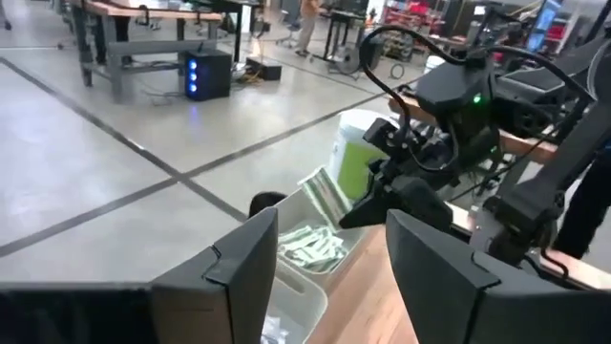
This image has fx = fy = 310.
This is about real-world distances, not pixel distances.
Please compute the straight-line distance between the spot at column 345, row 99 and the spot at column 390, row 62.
4.7 feet.
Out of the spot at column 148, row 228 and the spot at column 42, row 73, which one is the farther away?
The spot at column 42, row 73.
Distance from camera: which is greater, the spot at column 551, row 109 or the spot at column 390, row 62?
The spot at column 390, row 62.
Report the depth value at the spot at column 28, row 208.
5.4 feet.
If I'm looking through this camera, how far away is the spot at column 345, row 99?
14.3 feet.
